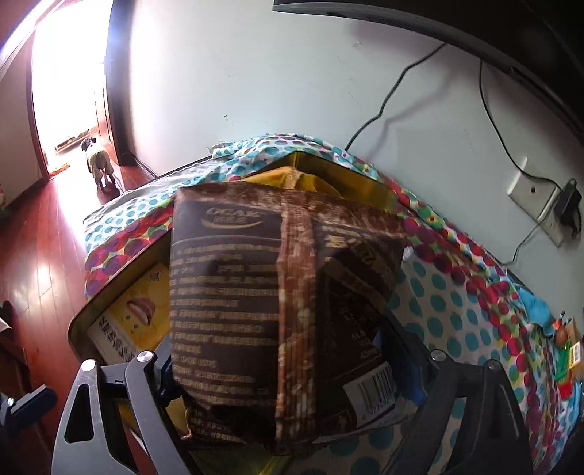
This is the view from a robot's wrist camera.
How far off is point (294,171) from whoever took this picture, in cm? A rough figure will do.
Close to 19 cm.

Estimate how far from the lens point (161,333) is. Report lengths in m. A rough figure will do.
That's 0.12 m.

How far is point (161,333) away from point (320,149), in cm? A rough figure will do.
Approximately 38 cm.

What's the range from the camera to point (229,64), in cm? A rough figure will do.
Roughly 47 cm from the viewpoint.

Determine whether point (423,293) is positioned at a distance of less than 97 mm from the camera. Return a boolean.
False

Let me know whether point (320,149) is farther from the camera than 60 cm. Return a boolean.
False

